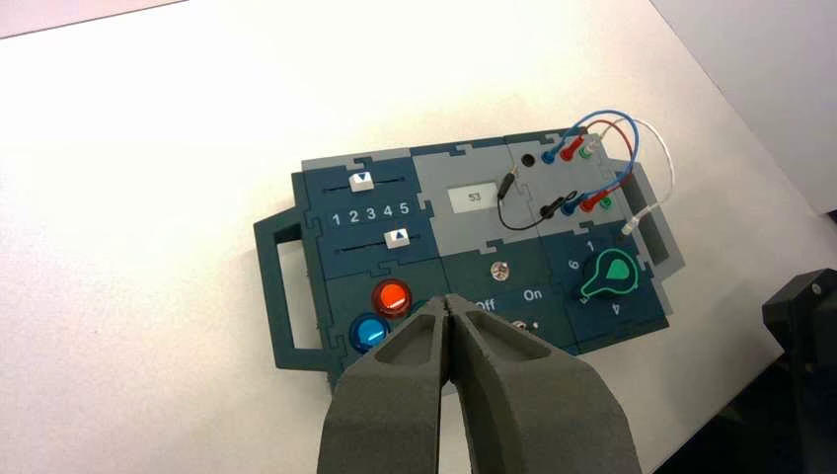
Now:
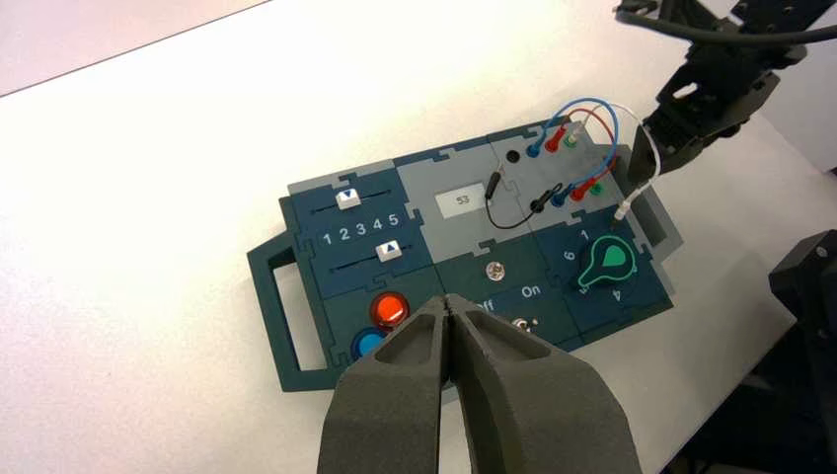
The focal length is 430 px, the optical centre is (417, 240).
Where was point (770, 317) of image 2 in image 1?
[757, 348]
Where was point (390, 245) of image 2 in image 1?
[399, 233]
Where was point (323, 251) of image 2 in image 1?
[330, 231]
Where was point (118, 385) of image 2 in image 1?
[104, 344]
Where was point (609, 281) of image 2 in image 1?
[610, 294]
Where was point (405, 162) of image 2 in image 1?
[421, 152]
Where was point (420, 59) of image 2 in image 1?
[443, 55]
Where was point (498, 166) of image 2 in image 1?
[513, 168]
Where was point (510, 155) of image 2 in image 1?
[526, 159]
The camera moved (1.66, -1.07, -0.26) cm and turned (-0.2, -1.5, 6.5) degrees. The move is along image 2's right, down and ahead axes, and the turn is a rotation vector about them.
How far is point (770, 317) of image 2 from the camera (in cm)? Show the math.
In image 1: (757, 348)
Lens distortion: small
With the camera's turn undone = (757, 348) rotated by (0.2, 1.5, -6.5) degrees = (786, 308)
Disparity in x = 786 - 770 = 16 px
Pixels from centre = 786 - 417 = 369 px
Depth = (focal length * move right - pixels from centre * move ahead) / disparity = (430 * 1.66 - 369 * (-0.26)) / 16 = (713.8 - (-95.94)) / 16 = 809.74 / 16 = 50.6 cm
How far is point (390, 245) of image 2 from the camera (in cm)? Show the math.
In image 1: (399, 233)
Lens distortion: small
With the camera's turn undone = (399, 233) rotated by (0.2, 1.5, -6.5) degrees = (409, 233)
Disparity in x = 409 - 390 = 19 px
Pixels from centre = 409 - 417 = -8 px
Depth = (focal length * move right - pixels from centre * move ahead) / disparity = (430 * 1.66 - (-8) * (-0.26)) / 19 = (713.8 - 2.08) / 19 = 711.72 / 19 = 37.5 cm
